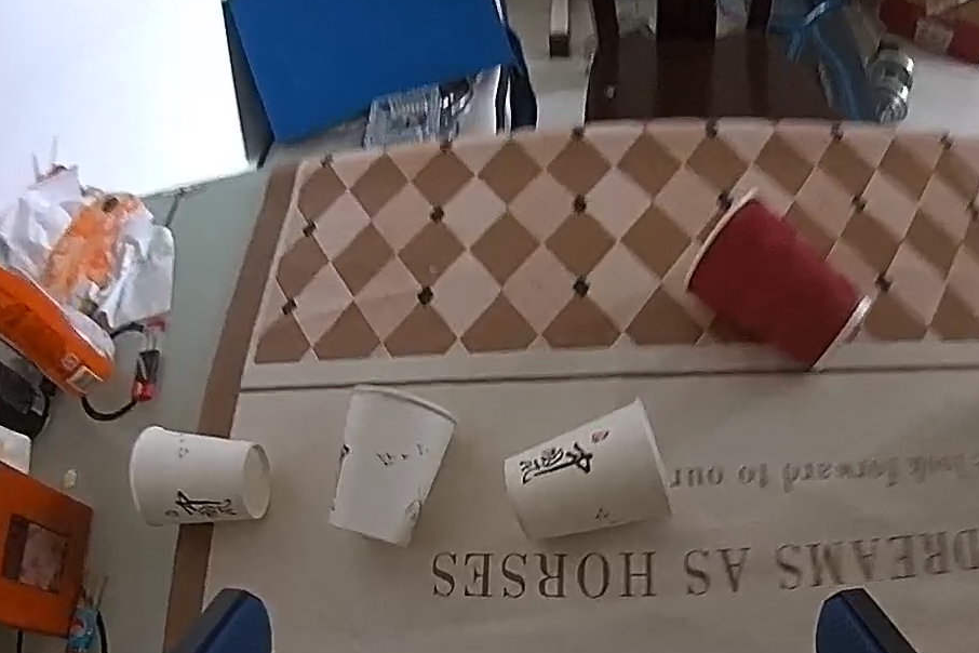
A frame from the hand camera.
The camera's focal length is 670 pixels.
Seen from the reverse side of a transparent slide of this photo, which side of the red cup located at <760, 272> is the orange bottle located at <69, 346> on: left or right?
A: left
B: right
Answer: B: right
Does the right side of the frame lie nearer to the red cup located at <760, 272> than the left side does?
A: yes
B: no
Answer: A: yes
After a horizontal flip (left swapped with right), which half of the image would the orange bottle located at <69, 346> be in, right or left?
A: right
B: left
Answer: A: right
